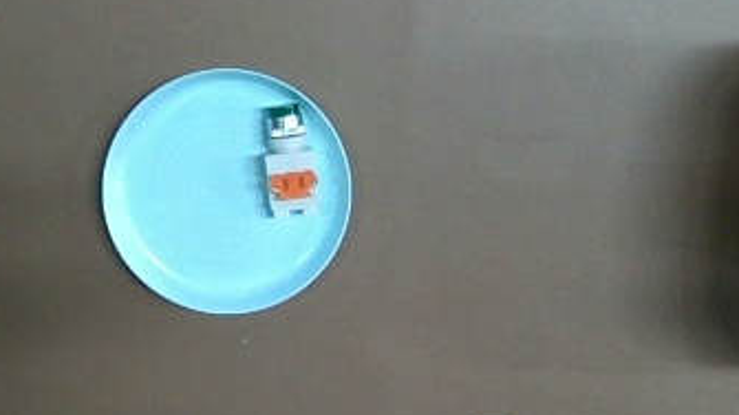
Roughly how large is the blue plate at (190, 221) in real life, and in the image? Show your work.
Actual size ≈ 18.4 cm
Edge pixels: (102, 190), (349, 190)
Apparent size = 349 − 102 = 247 px
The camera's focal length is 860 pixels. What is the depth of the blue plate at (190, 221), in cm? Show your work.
Distance from the camera = focal length × actual size ÷ apparent size = 860 × 18.4 ÷ 247 = 64.1 cm
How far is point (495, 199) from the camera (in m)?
0.65
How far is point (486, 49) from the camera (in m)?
0.64
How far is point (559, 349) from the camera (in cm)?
66.7
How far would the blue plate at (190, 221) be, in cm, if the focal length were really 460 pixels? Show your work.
Distance from the camera = focal length × actual size ÷ apparent size = 460 × 18.4 ÷ 247 = 34.3 cm
